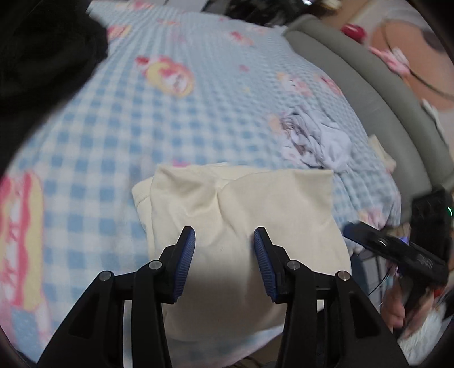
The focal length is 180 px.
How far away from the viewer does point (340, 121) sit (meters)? approximately 0.533 meters
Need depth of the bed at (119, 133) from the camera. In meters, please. approximately 0.156 meters
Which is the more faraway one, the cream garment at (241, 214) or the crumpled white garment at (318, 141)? the crumpled white garment
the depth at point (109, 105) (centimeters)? approximately 15.9 centimeters
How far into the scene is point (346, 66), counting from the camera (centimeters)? approximately 68.4 centimeters
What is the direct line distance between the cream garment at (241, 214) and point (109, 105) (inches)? approximately 7.5 inches
